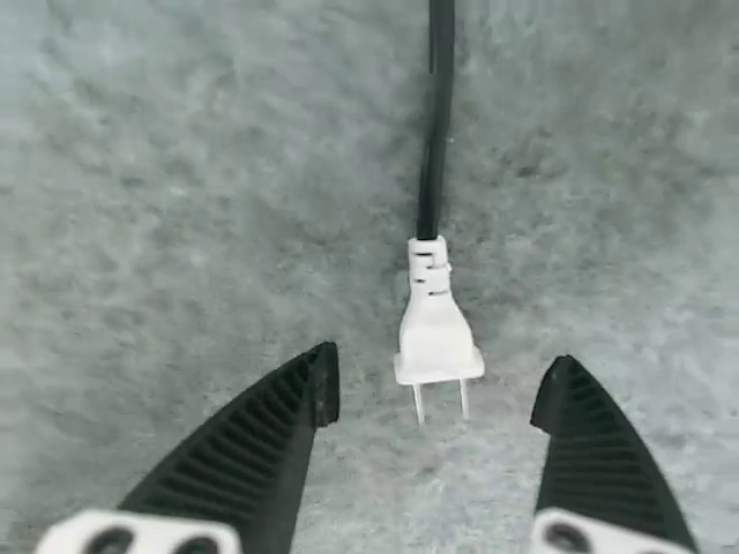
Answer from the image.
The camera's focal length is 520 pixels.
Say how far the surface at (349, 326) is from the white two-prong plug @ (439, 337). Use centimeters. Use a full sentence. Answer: From the surface at (349, 326) to the white two-prong plug @ (439, 337) it is 2.6 cm.
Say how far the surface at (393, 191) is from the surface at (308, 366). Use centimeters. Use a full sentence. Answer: From the surface at (393, 191) to the surface at (308, 366) it is 4.9 cm.
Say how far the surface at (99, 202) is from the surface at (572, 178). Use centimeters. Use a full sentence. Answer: From the surface at (99, 202) to the surface at (572, 178) it is 12.0 cm.
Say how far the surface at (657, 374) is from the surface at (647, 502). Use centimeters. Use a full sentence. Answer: From the surface at (657, 374) to the surface at (647, 502) it is 7.9 cm.
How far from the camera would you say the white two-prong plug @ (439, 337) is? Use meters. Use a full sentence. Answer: Looking through the camera, the white two-prong plug @ (439, 337) is about 0.138 m away.
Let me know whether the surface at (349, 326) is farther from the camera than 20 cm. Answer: No.
